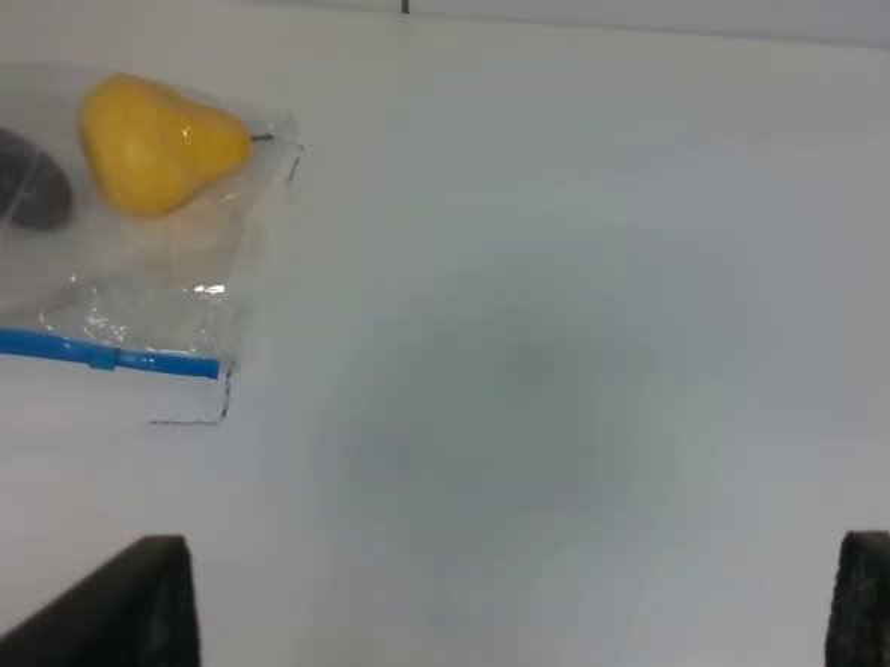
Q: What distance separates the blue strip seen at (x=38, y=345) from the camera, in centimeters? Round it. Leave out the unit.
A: 43
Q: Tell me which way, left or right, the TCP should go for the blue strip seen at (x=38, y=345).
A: left
